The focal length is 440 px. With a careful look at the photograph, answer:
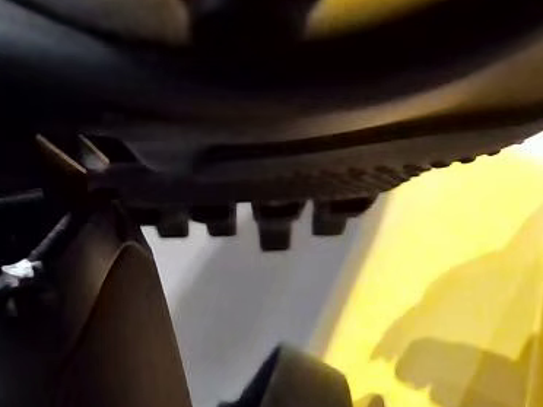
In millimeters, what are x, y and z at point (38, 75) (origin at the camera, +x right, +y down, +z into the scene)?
(-33, -18, 62)

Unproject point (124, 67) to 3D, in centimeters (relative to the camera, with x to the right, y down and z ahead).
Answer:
(-2.1, -1.9, 6.2)

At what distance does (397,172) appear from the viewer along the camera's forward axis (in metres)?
0.082

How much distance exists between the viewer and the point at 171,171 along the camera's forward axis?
7.3 centimetres

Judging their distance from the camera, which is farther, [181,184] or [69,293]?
[181,184]

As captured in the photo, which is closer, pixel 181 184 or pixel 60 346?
pixel 60 346

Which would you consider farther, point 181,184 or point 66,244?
point 181,184

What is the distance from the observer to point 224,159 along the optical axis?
7.1cm

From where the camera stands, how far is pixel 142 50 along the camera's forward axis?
0.062 metres

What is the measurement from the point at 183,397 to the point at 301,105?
0.196 ft

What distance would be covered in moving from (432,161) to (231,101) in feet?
0.133

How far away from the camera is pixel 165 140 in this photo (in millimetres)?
65

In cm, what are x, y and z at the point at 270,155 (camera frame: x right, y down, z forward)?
(0.0, -0.7, 7.1)

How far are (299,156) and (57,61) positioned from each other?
38 mm

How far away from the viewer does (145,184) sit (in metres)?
0.075

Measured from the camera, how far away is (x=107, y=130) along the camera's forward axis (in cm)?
6.4

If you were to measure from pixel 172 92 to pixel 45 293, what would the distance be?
3.2cm

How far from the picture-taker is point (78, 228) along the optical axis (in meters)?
0.057

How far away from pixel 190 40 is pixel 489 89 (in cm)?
4.4

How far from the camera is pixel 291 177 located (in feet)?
0.251
